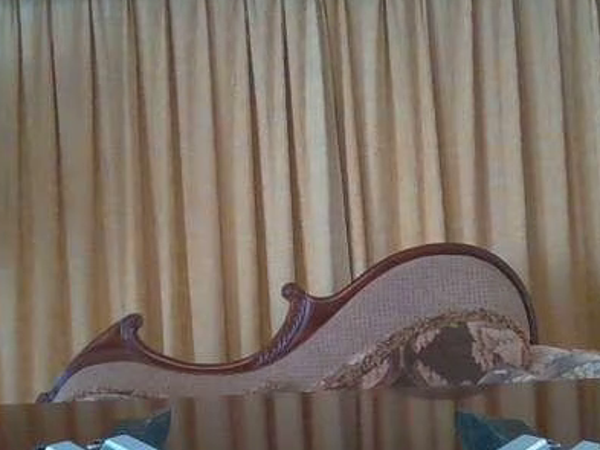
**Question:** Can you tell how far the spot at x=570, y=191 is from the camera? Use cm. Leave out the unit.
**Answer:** 253.8

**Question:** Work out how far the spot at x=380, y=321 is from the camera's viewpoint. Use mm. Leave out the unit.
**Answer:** 1907

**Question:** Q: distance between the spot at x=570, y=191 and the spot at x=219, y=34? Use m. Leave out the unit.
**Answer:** 1.622

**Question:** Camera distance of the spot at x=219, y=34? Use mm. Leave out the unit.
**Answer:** 2623

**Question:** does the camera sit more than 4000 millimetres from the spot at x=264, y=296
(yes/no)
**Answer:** No.

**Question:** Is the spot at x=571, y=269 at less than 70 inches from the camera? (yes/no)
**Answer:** No.

